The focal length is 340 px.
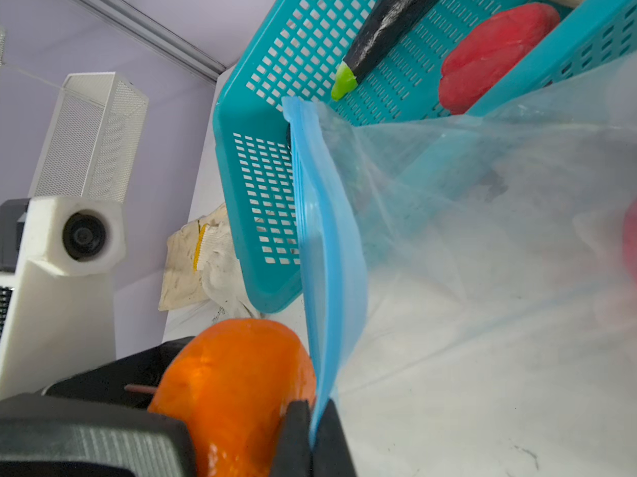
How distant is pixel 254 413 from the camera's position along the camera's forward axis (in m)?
0.092

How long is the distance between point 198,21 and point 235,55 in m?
0.093

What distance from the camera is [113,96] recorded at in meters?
0.435

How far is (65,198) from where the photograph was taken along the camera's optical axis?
13.9 centimetres

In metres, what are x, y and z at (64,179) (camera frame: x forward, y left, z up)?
(0.507, 0.386, 0.084)

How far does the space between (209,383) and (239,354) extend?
0.011 m

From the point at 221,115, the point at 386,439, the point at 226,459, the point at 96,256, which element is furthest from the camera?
the point at 221,115

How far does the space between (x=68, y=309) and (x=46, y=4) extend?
60.5 centimetres

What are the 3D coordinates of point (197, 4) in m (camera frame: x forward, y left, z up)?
(0.551, 0.202, 0.366)

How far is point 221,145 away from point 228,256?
163 millimetres

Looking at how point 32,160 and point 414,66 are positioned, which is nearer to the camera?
point 414,66

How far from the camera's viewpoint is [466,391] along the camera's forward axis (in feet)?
0.798

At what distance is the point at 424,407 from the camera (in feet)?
0.857

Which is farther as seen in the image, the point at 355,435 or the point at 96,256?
the point at 355,435

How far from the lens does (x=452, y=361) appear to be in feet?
0.830

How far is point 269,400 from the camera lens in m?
0.097

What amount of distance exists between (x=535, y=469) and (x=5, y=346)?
0.893 ft

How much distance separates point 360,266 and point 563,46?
0.142 metres

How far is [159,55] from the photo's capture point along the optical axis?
0.629 meters

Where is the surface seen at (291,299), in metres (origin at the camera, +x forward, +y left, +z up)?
(0.232, 0.018, -0.038)

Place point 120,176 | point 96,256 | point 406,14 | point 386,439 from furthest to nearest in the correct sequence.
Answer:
point 120,176 > point 406,14 > point 386,439 > point 96,256

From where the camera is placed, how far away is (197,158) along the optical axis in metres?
0.684

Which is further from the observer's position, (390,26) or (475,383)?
(390,26)
